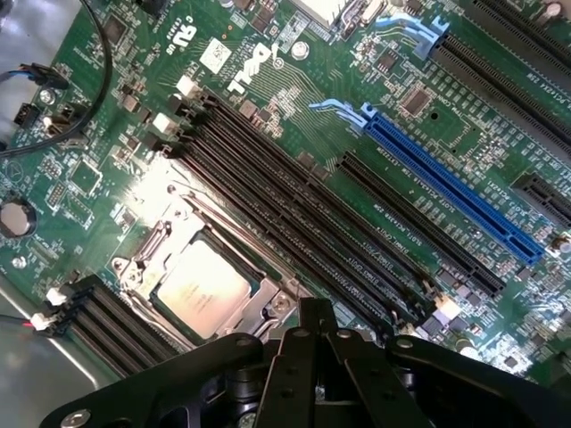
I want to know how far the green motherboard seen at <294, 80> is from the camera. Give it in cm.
16.1 cm.
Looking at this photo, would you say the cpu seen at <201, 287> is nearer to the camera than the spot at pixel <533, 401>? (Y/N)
N.
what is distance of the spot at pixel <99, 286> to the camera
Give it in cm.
19.8 cm.
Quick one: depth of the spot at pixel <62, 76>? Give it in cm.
18.7 cm.
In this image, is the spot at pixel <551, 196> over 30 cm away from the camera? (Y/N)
N.
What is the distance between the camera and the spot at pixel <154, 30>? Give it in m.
0.172 m.
